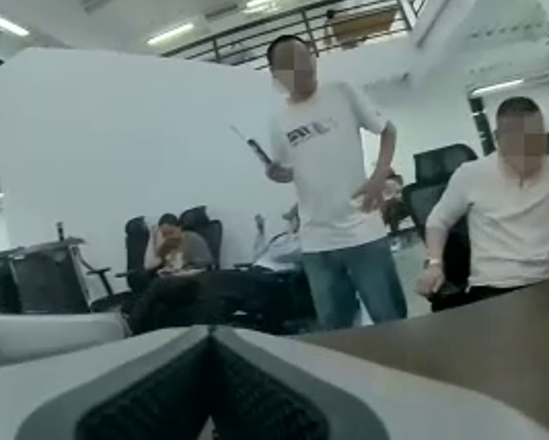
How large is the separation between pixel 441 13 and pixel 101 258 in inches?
175.41

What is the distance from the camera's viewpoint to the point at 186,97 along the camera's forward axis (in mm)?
2708

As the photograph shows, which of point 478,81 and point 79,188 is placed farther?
point 478,81

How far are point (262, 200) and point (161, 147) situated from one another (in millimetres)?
1087

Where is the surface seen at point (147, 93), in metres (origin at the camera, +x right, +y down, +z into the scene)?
(-1.247, -1.244, 2.718)

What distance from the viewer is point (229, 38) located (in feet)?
13.713

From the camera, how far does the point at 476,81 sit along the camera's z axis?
4.904 m

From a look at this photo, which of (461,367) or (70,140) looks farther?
(70,140)

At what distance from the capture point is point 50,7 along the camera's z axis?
4.129 m

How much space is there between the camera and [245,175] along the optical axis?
8.857 feet

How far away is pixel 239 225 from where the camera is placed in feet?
8.732

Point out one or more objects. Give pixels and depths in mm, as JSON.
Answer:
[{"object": "person stands", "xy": [327, 181], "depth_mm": 1349}]

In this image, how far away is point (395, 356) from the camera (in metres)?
0.575

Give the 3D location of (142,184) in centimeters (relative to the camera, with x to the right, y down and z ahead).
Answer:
(-124.0, -32.5, 273.9)

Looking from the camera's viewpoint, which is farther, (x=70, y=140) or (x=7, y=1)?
(x=7, y=1)

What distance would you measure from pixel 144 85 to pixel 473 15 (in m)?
3.496

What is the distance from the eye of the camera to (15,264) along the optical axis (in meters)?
2.357

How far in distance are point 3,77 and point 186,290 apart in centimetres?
368.5
